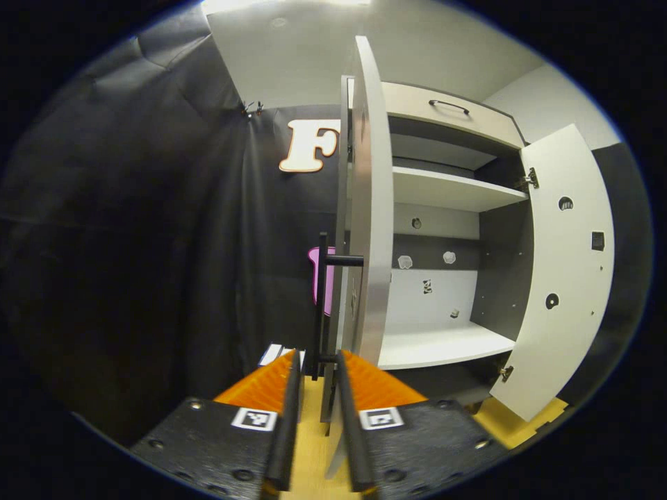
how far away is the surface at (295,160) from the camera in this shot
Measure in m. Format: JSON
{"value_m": 0.725}
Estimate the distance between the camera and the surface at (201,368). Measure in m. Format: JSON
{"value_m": 0.564}
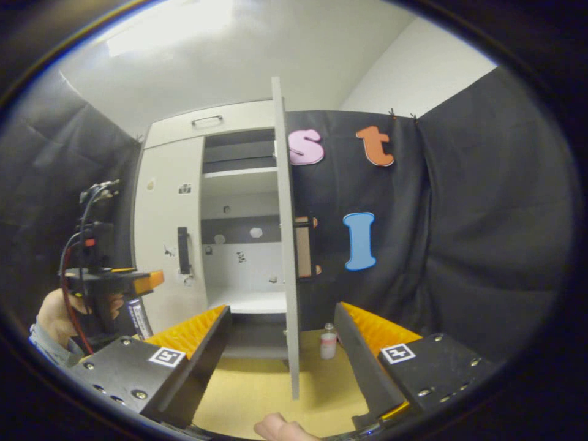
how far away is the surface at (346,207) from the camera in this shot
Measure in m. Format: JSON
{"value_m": 0.938}
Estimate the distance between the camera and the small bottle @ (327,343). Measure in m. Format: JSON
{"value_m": 0.649}
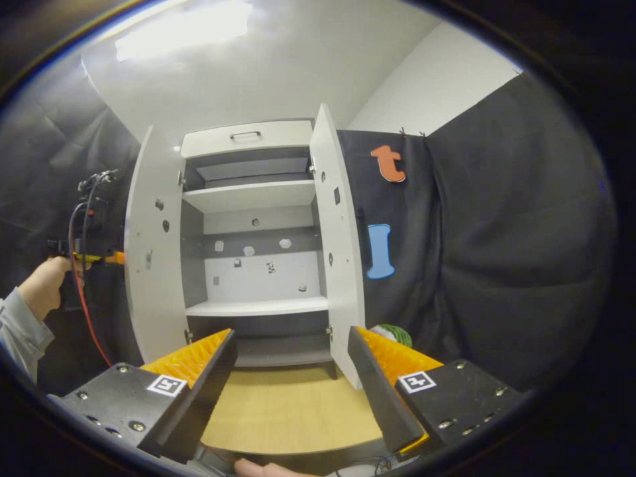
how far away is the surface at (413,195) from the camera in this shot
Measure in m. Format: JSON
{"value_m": 1.144}
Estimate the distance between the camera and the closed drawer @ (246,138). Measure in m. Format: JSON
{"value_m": 0.698}
